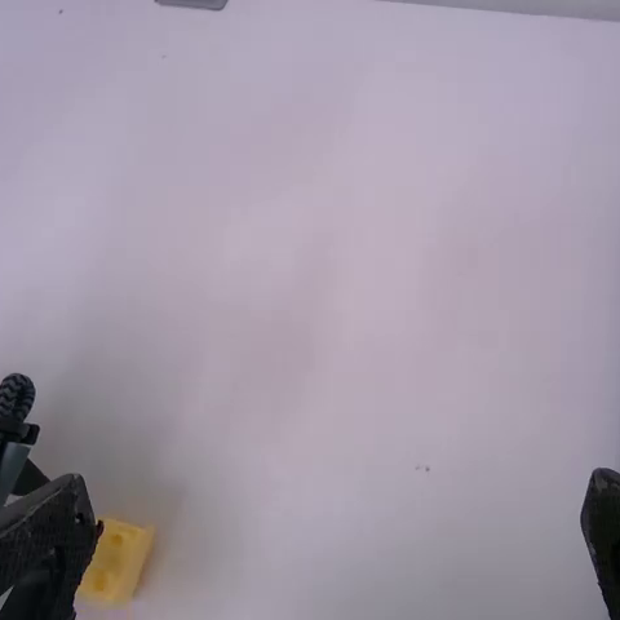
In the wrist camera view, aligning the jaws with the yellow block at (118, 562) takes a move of 97 millimetres to the left and 123 millimetres down.
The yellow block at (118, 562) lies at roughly 223 millimetres from the camera.
